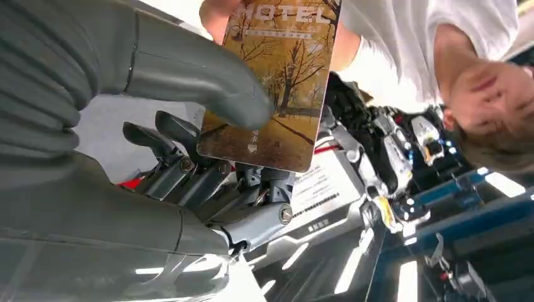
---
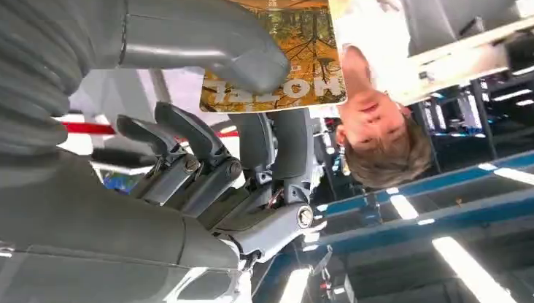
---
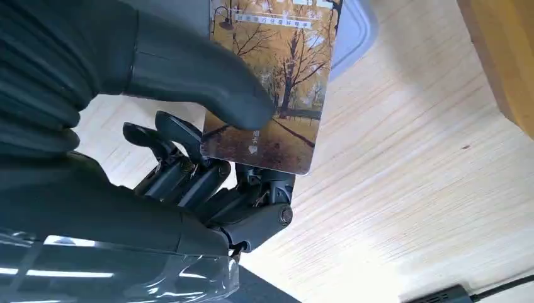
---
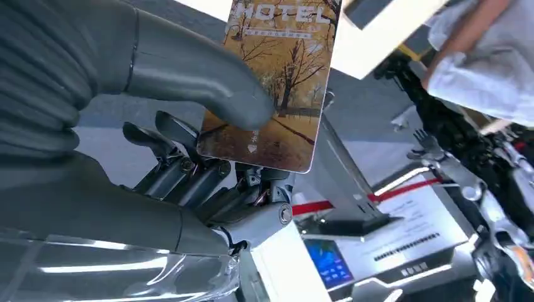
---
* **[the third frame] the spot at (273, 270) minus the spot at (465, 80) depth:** 0.11m
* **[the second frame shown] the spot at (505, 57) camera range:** 2.36m
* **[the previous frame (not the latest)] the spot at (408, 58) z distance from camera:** 0.16m
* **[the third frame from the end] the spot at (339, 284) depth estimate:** 2.10m
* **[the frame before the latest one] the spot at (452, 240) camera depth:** 0.25m
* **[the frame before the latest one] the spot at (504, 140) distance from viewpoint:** 0.19m
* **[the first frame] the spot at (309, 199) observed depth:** 6.53m
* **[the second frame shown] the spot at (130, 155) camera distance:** 1.31m
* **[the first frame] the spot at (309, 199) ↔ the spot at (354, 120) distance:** 4.80m
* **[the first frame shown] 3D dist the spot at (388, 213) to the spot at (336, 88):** 0.96m
